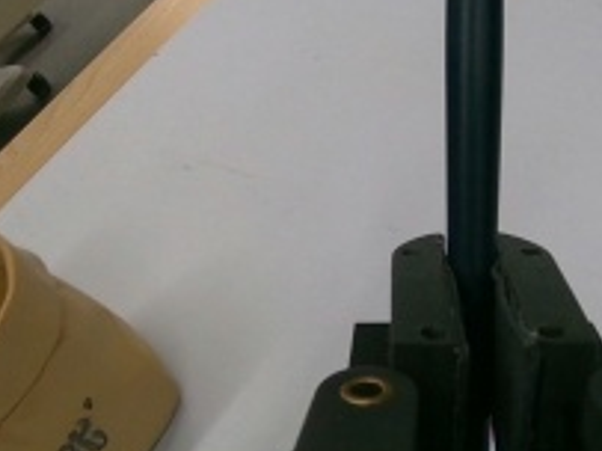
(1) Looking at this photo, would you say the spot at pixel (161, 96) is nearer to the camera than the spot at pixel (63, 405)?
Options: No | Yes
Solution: No
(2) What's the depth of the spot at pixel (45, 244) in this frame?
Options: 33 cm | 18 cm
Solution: 33 cm
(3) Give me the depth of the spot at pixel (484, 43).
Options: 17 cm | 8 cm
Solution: 8 cm
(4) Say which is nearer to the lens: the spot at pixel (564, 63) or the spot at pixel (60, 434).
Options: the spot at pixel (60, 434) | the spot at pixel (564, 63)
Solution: the spot at pixel (60, 434)
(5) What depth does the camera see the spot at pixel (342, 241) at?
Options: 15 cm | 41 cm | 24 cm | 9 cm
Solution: 24 cm
